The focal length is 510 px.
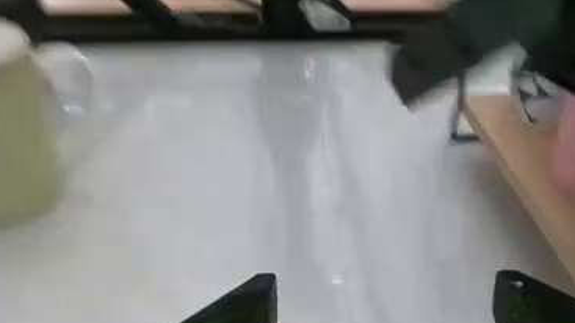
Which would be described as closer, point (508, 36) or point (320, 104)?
point (508, 36)

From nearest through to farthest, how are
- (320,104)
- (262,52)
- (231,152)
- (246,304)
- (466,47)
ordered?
(246,304) → (466,47) → (231,152) → (320,104) → (262,52)

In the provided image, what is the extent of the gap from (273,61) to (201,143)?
0.180 meters

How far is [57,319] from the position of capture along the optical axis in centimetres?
31.4

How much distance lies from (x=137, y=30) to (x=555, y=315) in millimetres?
636

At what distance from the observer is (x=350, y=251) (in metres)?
0.355

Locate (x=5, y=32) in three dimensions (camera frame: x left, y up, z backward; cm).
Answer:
(18.7, 8.5, -36.4)

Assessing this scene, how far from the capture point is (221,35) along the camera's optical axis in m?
0.646

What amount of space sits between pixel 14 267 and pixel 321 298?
20.6 centimetres

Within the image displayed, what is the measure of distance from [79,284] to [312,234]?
16.0 cm

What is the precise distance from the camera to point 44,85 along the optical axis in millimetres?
374

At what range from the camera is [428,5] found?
28.58 inches

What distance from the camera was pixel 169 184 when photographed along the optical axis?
0.420 meters

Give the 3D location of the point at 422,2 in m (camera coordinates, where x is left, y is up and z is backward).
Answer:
(-0.195, 0.228, -0.734)

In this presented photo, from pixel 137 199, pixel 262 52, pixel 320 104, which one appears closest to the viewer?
pixel 137 199

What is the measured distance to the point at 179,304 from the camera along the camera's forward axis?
320 mm

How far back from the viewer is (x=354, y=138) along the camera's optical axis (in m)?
0.472

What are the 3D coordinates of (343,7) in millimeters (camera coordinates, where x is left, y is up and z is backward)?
(-74, 197, -666)

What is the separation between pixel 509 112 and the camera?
41.4 cm

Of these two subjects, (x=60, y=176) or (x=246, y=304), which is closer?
(x=246, y=304)

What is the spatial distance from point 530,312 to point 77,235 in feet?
1.148

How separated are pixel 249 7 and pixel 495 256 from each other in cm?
48.9

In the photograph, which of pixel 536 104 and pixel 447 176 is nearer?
pixel 536 104
